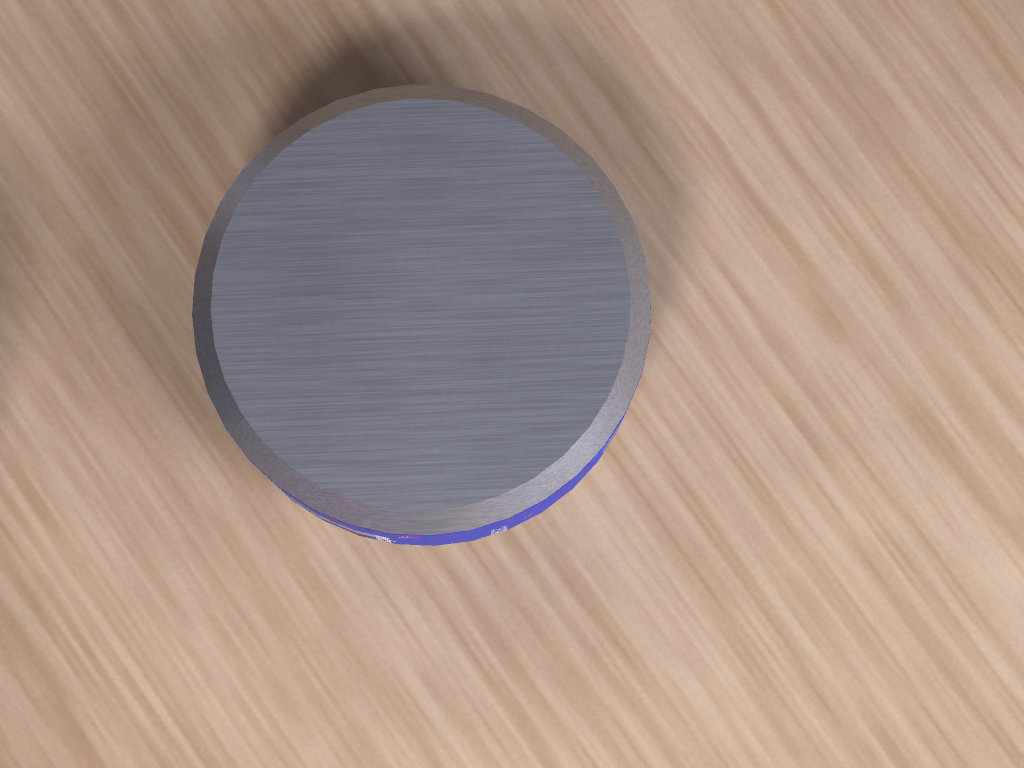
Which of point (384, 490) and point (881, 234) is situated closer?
point (384, 490)

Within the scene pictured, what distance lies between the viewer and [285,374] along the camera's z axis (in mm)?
361

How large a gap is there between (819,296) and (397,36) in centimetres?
10.1

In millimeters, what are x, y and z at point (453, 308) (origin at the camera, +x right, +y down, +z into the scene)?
(-11, -14, 363)

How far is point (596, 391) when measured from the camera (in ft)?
1.184

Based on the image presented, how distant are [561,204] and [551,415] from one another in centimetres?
3.9

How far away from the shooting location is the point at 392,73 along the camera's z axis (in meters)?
0.406

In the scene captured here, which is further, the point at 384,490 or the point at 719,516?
the point at 719,516

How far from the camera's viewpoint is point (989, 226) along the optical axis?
402 millimetres

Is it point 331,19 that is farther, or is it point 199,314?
point 331,19

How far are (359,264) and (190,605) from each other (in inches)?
3.08

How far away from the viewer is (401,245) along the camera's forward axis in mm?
365

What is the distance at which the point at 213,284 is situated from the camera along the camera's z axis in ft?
1.192

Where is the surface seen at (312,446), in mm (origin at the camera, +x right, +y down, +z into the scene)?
(-36, 11, 359)

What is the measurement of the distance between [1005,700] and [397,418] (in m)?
0.133

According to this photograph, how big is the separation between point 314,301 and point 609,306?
0.177 ft

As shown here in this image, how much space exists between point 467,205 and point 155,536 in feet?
0.302

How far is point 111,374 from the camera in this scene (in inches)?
15.60

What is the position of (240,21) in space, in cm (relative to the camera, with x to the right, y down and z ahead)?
(-5.6, -7.4, 40.8)

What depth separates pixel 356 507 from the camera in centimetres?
35.8

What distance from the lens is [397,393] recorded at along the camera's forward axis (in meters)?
0.361
